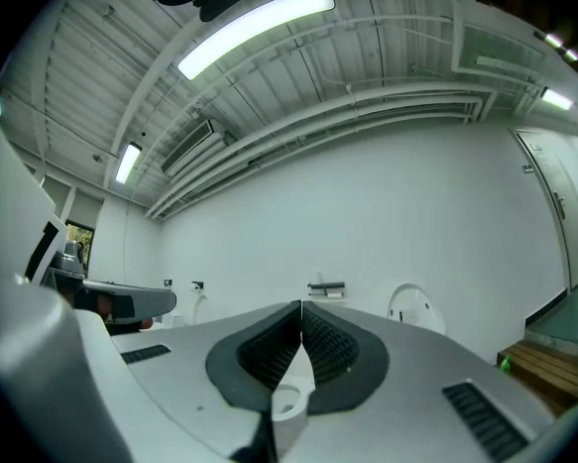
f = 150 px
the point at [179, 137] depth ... 1.70 m
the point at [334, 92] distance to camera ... 1.28 m
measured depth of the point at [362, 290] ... 1.11 m
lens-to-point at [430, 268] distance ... 0.89 m
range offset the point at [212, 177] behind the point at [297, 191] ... 0.53 m
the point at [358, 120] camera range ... 1.36 m
